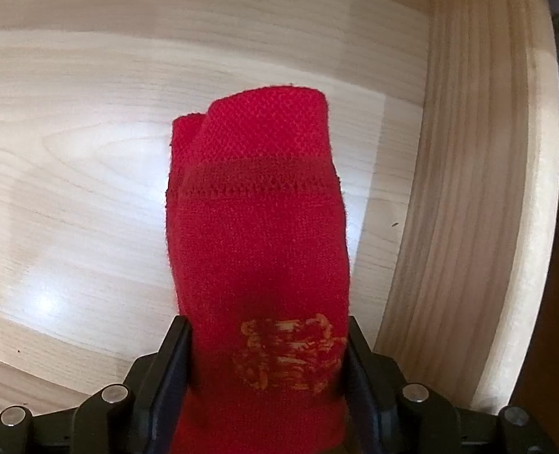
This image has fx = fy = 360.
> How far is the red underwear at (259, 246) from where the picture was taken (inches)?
about 3.3 in
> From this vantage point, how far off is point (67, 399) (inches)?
about 4.7 in
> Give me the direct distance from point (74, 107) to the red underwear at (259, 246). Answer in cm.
about 10.0 cm
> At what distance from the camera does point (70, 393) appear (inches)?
about 4.8 in
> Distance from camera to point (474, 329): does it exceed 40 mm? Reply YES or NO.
YES
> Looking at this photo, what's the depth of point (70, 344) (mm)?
about 122 mm
